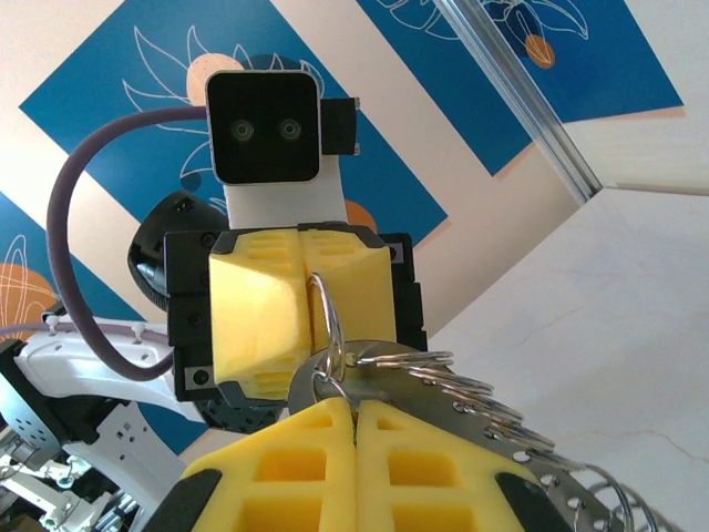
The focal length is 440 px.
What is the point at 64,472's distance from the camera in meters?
1.184

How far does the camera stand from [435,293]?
84.1 centimetres

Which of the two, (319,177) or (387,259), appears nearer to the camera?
(387,259)

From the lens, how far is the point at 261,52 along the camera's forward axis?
2.340 feet

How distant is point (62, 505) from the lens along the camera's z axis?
122.1 cm

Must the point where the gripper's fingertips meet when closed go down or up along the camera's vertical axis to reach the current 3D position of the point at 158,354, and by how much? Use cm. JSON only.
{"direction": "down", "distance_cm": 3.0}

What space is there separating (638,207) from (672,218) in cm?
7.2

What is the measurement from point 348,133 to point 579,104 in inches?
25.47

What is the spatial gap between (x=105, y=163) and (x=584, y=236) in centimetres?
79.5

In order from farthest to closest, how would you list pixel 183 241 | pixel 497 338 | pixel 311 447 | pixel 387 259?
pixel 497 338
pixel 183 241
pixel 387 259
pixel 311 447

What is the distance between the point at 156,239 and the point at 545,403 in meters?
0.451

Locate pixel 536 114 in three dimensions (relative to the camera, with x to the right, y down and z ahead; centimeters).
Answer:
(32.6, -26.7, 76.5)

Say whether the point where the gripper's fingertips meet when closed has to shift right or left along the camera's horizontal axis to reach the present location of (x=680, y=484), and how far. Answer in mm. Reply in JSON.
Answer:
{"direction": "right", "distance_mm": 260}

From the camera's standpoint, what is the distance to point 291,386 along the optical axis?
0.099 meters

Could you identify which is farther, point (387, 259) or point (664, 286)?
point (664, 286)

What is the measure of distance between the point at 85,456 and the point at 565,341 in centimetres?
55.5

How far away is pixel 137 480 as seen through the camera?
45.4 centimetres

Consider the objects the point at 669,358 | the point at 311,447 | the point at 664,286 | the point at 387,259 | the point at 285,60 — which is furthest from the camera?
the point at 285,60

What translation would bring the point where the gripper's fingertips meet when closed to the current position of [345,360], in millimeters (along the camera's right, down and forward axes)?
(-3, -13, 3)

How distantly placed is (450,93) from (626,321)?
0.473 m

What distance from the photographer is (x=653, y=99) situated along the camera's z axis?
54.8cm

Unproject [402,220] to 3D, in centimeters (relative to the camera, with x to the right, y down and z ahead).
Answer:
(9.3, -8.5, 80.2)

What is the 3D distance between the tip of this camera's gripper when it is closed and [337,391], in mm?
8

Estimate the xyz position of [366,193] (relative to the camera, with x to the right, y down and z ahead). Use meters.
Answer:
(0.025, -0.130, 0.783)

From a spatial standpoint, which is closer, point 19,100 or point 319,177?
point 319,177

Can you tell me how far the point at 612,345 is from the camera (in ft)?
1.617

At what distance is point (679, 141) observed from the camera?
561 mm
